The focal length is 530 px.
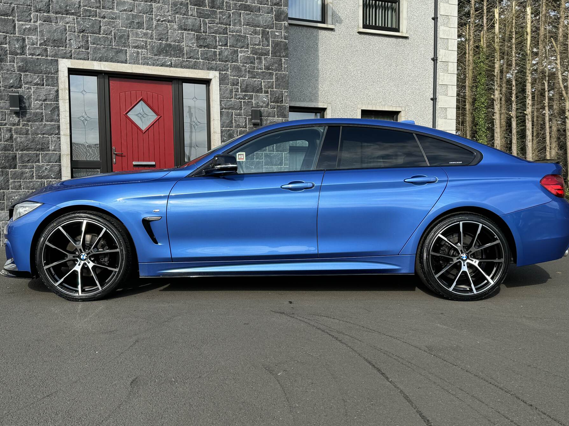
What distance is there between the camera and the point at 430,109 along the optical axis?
42.9 ft

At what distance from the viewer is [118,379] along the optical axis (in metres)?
2.87

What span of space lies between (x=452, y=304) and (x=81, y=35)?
7.40 metres

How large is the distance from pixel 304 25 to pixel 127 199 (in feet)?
27.2

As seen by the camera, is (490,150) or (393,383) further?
(490,150)

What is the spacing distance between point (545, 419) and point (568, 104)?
31490 millimetres

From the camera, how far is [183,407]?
2.52m

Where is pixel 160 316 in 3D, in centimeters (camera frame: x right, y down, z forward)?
(-96, 81, 414)

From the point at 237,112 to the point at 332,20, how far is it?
3.76 meters

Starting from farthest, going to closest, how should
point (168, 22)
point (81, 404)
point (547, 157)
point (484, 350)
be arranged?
1. point (547, 157)
2. point (168, 22)
3. point (484, 350)
4. point (81, 404)

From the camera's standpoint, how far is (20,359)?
318 centimetres

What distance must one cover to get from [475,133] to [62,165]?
103ft

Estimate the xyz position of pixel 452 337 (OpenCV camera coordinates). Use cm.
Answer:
(114, 85, 359)

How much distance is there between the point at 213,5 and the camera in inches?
377

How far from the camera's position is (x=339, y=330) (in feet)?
12.2

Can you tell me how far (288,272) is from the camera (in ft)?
15.1

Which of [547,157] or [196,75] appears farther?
[547,157]

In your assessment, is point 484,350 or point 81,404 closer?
point 81,404

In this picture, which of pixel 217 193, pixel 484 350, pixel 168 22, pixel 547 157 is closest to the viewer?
pixel 484 350

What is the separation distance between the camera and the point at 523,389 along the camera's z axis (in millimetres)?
2715

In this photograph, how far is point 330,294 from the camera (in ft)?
16.0

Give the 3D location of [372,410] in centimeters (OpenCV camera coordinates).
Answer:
(41, 93, 249)

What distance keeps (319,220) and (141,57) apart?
19.9 ft
